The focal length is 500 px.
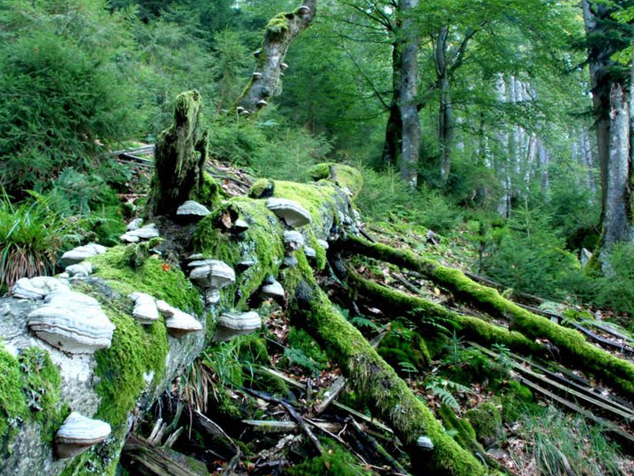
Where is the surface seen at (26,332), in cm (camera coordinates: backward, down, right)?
(-162, 32, -99)

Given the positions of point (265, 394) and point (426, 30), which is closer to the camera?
point (265, 394)

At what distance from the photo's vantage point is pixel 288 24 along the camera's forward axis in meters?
12.2

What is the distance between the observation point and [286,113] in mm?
18439

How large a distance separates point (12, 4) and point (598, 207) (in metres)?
16.1

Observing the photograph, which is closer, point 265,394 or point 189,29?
point 265,394

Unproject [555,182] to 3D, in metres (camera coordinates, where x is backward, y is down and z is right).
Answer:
(-22.34, -2.33, 9.85)

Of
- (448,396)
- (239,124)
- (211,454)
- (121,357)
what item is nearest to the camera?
(121,357)

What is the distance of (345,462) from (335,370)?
5.62 ft

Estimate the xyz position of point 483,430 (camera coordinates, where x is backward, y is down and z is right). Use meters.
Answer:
(-4.39, 1.60, 1.37)

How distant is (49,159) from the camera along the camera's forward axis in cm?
521

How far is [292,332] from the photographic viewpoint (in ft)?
16.9

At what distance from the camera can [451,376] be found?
502cm

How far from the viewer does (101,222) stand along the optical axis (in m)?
4.96

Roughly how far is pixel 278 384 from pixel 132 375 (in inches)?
92.7

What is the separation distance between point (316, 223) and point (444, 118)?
40.4ft

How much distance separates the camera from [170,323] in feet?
7.21

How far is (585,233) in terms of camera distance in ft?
44.1

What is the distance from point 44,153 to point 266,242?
3.34 meters

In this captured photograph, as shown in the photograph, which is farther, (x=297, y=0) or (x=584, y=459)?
(x=297, y=0)

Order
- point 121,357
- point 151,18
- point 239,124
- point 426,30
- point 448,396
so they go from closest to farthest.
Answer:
1. point 121,357
2. point 448,396
3. point 239,124
4. point 426,30
5. point 151,18

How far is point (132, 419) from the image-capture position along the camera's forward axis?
215 centimetres

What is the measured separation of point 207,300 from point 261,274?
68 cm
